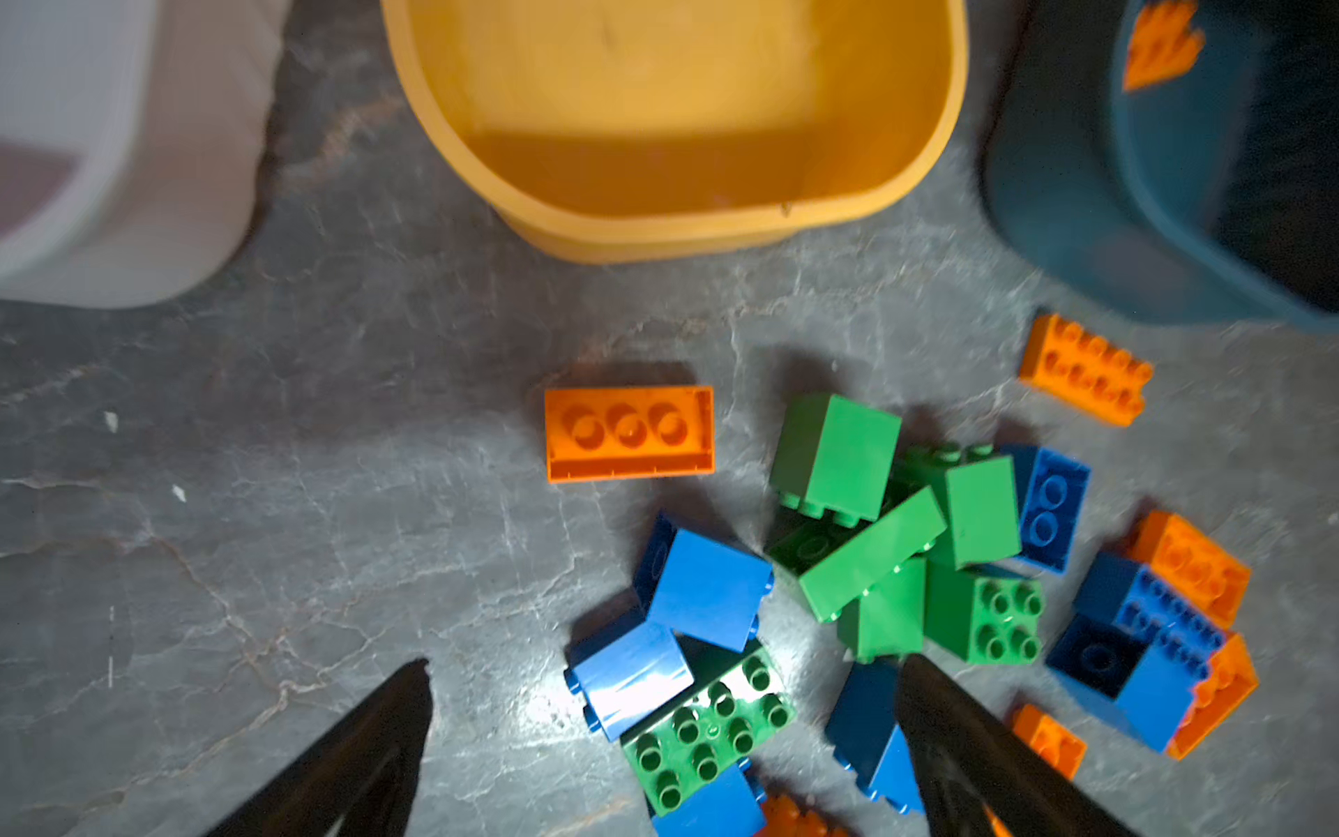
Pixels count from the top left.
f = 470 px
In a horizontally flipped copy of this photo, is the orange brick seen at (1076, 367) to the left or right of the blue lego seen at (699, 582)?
left
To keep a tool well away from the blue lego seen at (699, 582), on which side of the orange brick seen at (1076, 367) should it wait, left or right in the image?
right
